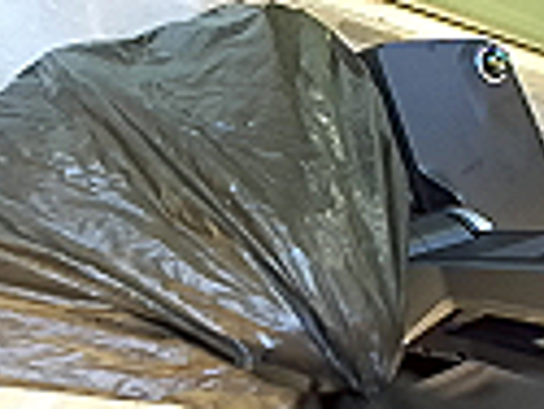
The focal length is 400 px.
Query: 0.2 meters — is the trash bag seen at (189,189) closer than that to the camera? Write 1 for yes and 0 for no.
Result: 1
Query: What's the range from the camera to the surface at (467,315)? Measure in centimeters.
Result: 30.2
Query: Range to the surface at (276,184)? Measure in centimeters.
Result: 14.5
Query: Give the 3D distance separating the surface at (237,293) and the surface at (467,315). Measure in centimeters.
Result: 23.8
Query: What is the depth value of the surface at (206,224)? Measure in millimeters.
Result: 143
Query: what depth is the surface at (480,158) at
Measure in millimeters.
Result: 561
